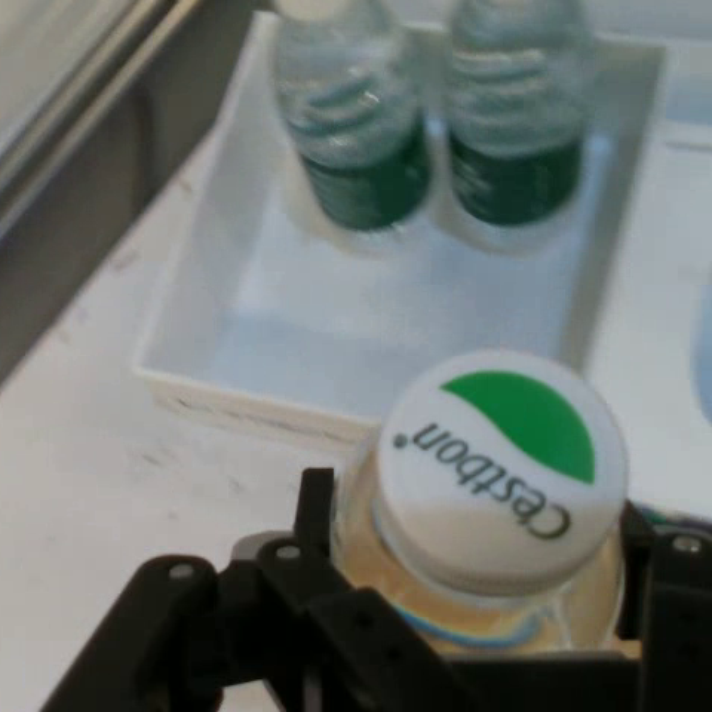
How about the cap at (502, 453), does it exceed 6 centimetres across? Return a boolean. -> false
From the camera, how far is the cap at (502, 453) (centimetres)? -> 13.7
